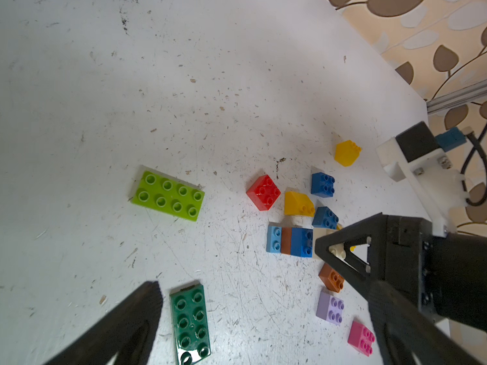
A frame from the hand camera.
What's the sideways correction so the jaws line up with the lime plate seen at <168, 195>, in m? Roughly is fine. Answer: Left by 0.10m
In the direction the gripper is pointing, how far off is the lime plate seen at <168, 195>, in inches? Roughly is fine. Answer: Roughly 5in
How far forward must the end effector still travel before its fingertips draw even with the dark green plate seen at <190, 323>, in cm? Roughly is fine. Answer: Roughly 6cm
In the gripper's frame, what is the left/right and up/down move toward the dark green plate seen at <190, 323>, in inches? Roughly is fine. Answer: Left by 3in; down by 5in
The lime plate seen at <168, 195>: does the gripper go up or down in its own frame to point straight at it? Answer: Down
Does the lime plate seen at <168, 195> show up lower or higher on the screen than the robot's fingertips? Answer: Higher
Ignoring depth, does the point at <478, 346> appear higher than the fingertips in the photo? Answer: No
